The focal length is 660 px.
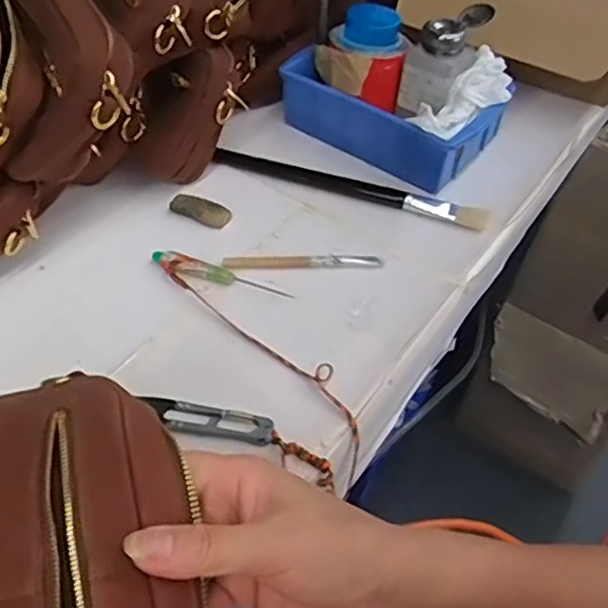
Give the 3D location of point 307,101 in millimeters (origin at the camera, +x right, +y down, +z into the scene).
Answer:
(4, -197, 639)

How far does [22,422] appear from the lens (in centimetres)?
31.5

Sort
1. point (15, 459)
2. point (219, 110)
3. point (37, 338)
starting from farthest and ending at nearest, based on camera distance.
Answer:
1. point (219, 110)
2. point (37, 338)
3. point (15, 459)

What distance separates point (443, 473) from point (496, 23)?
86.3 cm

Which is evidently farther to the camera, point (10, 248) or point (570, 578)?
point (10, 248)

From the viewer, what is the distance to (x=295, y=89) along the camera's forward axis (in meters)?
0.638

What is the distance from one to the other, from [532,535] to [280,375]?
1120 millimetres

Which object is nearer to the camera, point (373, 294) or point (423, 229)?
point (373, 294)

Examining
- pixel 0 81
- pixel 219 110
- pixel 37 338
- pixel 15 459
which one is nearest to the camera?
pixel 15 459

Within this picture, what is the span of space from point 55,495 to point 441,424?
1101 mm

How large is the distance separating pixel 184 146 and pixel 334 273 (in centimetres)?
17.6

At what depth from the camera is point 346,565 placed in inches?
11.43

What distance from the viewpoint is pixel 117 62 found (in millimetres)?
452

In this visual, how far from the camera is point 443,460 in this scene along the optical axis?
1.351m

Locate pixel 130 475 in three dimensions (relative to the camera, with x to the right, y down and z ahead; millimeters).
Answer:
(-77, 76, 302)

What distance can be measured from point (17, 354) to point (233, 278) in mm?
164

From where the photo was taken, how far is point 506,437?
1275 mm

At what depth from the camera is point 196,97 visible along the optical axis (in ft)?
1.836

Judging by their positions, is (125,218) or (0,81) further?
(125,218)

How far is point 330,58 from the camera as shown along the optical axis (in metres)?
0.640

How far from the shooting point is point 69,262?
0.544 m

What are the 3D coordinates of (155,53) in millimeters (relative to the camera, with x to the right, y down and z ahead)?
(-113, -189, 499)

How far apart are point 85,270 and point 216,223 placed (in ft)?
0.373
